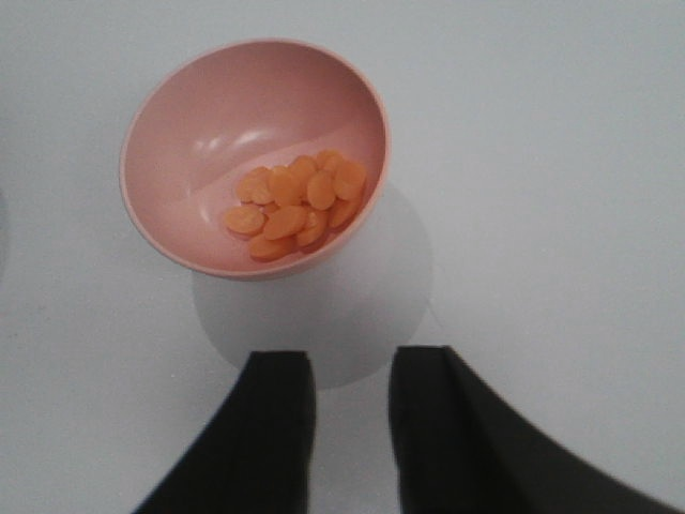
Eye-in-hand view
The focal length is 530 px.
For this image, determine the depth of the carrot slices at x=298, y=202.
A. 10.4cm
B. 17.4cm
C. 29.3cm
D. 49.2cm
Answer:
C.
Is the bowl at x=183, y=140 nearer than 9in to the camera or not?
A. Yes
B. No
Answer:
B.
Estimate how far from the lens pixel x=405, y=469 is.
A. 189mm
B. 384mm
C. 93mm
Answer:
C.
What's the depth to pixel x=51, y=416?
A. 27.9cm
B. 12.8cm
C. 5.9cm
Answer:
A.
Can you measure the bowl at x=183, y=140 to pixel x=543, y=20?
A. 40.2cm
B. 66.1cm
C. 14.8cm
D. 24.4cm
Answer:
D.
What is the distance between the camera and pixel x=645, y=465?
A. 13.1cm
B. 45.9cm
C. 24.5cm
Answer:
C.
